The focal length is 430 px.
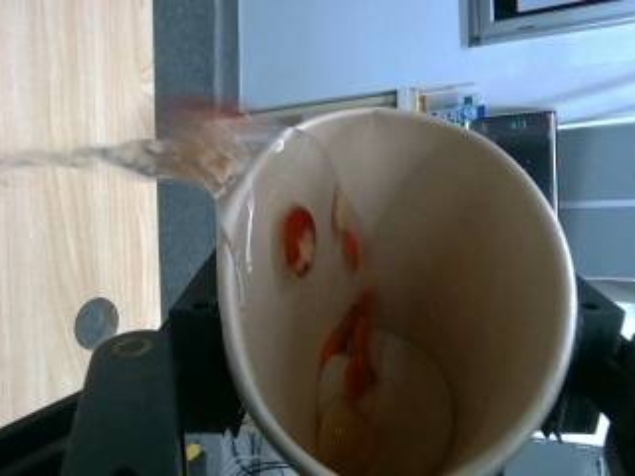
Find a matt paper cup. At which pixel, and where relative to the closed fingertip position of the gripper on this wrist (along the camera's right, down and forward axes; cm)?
(415,298), offset (1.6, 1.2, 1.7)

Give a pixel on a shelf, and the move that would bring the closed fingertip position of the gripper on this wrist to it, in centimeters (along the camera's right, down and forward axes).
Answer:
(441, 104), offset (40.5, -45.7, 131.7)

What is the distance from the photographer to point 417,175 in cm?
10.5

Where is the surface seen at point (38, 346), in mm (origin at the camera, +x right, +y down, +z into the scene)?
(-230, 90, 366)

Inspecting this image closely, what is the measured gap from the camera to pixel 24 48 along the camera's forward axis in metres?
0.359

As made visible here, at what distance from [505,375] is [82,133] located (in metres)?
0.429

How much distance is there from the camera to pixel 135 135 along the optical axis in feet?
1.528

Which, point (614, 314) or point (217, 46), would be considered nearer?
point (614, 314)

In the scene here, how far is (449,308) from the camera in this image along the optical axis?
0.115 m

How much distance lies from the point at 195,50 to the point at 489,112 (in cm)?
109.0

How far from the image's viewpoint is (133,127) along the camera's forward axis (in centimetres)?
46.5

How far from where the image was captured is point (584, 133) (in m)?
1.757

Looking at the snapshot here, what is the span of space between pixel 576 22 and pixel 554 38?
6.4 cm

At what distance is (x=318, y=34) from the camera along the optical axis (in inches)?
58.57

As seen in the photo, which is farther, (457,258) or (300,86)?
(300,86)

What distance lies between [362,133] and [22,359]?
0.375 metres

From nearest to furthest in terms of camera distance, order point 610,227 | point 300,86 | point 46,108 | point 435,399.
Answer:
point 435,399, point 46,108, point 300,86, point 610,227

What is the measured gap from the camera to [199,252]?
151.3 centimetres

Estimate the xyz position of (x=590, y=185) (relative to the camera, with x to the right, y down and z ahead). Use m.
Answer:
(1.161, -0.223, 1.768)
